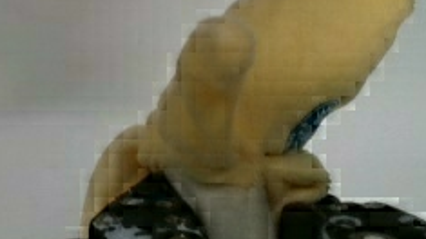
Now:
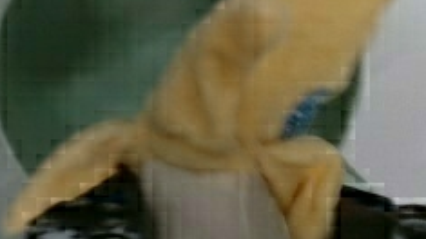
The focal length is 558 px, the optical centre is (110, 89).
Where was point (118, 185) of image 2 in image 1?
on the gripper
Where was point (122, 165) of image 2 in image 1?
moved
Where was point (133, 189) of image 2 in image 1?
on the gripper
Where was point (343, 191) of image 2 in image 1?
on the gripper
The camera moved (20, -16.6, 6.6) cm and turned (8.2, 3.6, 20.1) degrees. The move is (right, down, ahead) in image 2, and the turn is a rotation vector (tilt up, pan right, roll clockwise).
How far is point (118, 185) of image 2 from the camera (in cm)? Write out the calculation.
In image 1: it moves with the camera, so can't triangulate
Depth by eye ≈ 13.8 cm
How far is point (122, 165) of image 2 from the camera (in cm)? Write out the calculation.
In image 1: it moved, so can't triangulate
Depth by eye ≈ 14.5 cm
